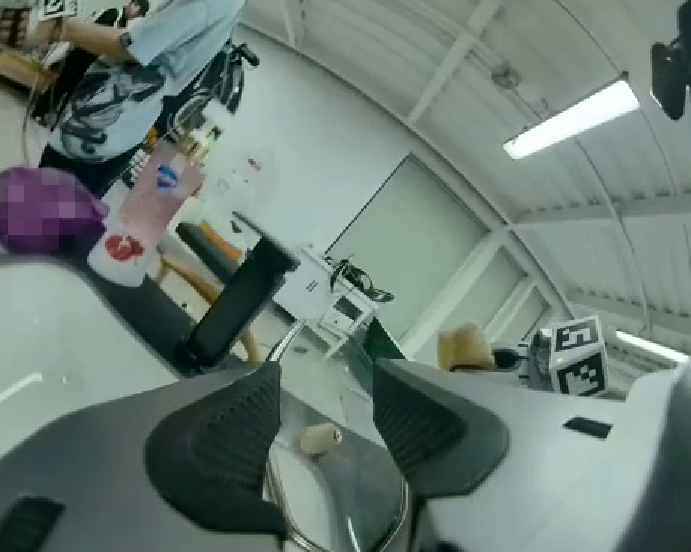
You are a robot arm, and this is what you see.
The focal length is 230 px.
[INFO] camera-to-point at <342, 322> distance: 239 cm
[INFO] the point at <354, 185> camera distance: 270 cm
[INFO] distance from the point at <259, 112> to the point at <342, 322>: 286 cm
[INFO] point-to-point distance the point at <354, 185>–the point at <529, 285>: 302 cm
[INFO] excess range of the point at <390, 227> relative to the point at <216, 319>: 264 cm
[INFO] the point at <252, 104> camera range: 237 cm
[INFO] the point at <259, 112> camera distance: 240 cm
